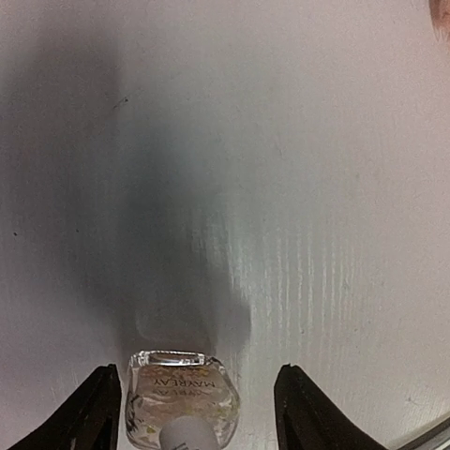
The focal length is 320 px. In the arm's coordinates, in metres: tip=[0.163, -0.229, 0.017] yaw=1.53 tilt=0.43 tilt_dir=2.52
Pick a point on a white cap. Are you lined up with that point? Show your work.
White cap: at (187, 431)
Spot straight below the gripper: (202, 380)
Gap right in the picture ≈ -0.008 m
Gap up in the picture ≈ -0.006 m
Picture right, in the arm's axes = (cos(yaw), sin(yaw)) = (cos(1.53), sin(1.53)) = (0.041, 0.999)
Picture up, in the arm's axes = (-sin(yaw), cos(yaw)) = (-0.999, 0.041)
Move = gap right · picture right + gap up · picture up = -0.008 · (0.041, 0.999) + (-0.006) · (-0.999, 0.041) = (0.006, -0.008) m
Target = tip + move = (0.163, -0.229) + (0.006, -0.008) = (0.169, -0.237) m
Length of the move = √(0.006² + (-0.008)²) = 0.010 m
Lined up (within 0.02 m)? 0.010 < 0.02, so yes
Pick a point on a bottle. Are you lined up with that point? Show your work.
Bottle: at (182, 397)
Spot straight below the gripper: (202, 380)
Gap right in the picture ≈ -0.008 m
Gap up in the picture ≈ -0.001 m
Picture right, in the arm's axes = (cos(yaw), sin(yaw)) = (cos(1.53), sin(1.53)) = (0.041, 0.999)
Picture up, in the arm's axes = (-sin(yaw), cos(yaw)) = (-0.999, 0.041)
Move = gap right · picture right + gap up · picture up = -0.008 · (0.041, 0.999) + (-0.001) · (-0.999, 0.041) = (0.001, -0.008) m
Target = tip + move = (0.163, -0.229) + (0.001, -0.008) = (0.164, -0.237) m
Length of the move = √(0.001² + (-0.008)²) = 0.008 m
Lined up (within 0.02 m)? 0.008 < 0.02, so yes
